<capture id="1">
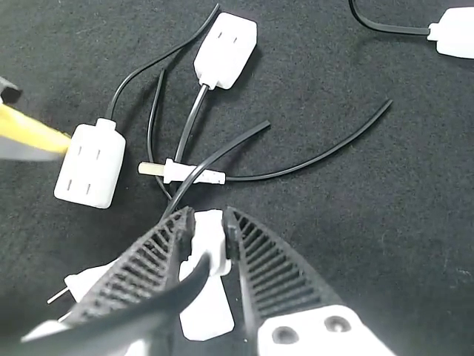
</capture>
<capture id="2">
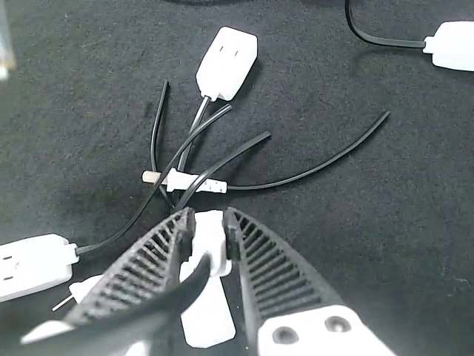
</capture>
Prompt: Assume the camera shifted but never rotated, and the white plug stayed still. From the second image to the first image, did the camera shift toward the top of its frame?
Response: yes

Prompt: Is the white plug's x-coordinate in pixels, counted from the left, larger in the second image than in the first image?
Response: yes

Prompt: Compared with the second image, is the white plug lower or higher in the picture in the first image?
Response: lower

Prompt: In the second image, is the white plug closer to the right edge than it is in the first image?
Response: yes

